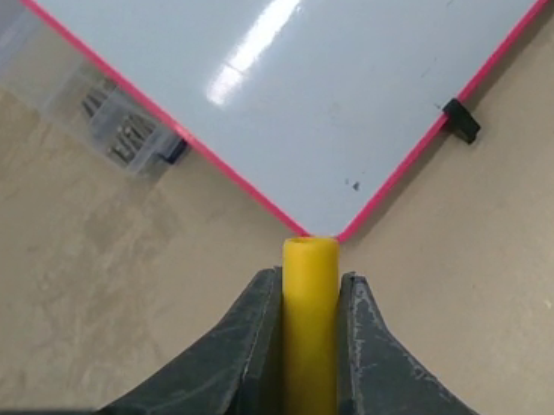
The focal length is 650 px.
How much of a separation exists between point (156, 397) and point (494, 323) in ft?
1.276

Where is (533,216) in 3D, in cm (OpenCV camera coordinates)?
(18.2, 0.7, 44.2)

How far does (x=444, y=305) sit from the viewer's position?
0.447 m

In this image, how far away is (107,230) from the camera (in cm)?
57.7

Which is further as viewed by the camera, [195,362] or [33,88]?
[33,88]

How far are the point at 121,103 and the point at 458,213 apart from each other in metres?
0.317

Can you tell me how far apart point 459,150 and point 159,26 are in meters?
0.235

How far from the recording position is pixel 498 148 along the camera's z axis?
0.467m

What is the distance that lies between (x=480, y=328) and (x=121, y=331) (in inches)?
11.13

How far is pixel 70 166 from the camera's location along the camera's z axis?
61.6 cm

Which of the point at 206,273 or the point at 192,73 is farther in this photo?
the point at 206,273

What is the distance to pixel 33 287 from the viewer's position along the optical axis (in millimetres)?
587

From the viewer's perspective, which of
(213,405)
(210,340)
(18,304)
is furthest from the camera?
(18,304)

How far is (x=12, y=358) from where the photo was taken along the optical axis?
0.570 meters

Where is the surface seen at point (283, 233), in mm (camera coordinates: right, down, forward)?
(6, 20, 513)

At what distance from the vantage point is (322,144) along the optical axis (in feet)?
1.515

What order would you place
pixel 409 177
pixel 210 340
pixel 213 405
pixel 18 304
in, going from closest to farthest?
pixel 213 405 → pixel 210 340 → pixel 409 177 → pixel 18 304

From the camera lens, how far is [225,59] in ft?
1.495

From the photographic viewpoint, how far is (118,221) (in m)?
0.575

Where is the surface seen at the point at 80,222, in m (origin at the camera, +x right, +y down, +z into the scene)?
(-0.170, 0.013, 0.590)

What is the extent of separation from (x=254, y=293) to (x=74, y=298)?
0.475m

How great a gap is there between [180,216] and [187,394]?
1.561 feet

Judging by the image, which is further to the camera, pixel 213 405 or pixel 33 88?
pixel 33 88
